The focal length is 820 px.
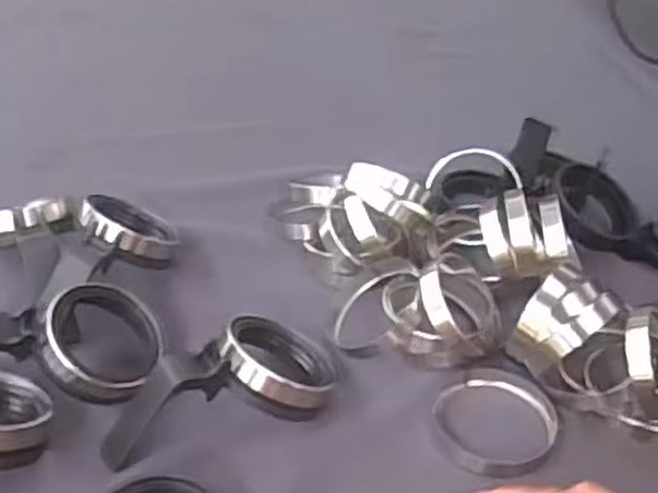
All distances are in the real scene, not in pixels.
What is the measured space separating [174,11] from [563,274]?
0.640 meters

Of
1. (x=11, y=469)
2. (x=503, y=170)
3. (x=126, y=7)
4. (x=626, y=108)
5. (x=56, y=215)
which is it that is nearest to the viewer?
(x=11, y=469)

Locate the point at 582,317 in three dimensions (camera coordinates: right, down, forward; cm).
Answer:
(14.7, 4.2, 48.0)

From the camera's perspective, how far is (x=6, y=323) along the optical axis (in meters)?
0.457

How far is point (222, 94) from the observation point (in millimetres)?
873

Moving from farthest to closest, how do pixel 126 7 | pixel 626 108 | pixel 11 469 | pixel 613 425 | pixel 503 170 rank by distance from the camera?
pixel 126 7, pixel 626 108, pixel 503 170, pixel 613 425, pixel 11 469

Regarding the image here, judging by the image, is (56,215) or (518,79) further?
(518,79)

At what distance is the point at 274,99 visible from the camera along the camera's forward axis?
34.30 inches

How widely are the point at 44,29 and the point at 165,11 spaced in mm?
145

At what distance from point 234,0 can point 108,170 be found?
1.299 ft

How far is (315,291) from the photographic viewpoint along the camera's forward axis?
22.39 inches

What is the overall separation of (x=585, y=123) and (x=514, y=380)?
1.332ft

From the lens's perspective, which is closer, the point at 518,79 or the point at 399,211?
the point at 399,211

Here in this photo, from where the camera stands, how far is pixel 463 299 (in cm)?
54.2

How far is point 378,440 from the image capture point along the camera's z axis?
1.519 ft

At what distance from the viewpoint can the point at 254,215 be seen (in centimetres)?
63.9

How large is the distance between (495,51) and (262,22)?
0.897 ft

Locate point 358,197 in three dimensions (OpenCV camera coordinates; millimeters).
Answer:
(20, -33, 559)

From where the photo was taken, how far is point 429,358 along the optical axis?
20.11 inches

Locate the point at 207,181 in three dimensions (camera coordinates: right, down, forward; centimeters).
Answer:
(-10.1, -5.4, 68.9)

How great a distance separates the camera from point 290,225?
0.603m

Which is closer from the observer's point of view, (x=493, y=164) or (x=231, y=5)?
(x=493, y=164)

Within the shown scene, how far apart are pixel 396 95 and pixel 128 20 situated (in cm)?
31.8
